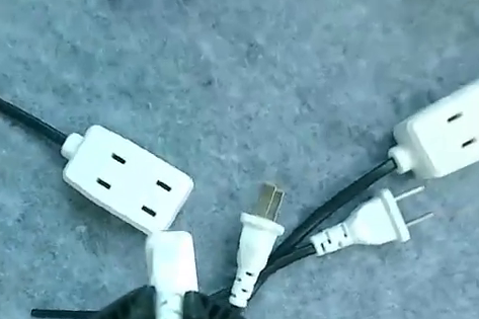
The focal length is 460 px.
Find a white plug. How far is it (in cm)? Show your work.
Pixel: (117, 174)
Edge pixels: (64, 142), (178, 211)
Size in pixels = √((178 - 64)² + (211 - 142)²) = 133 px
Actual size ≈ 5.7 cm
Distance from the camera = focal length · actual size / size in pixels = 460 · 5.7 / 133 = 19.7 cm
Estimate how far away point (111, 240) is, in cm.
20.4
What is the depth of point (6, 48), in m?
0.204
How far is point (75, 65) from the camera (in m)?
0.204
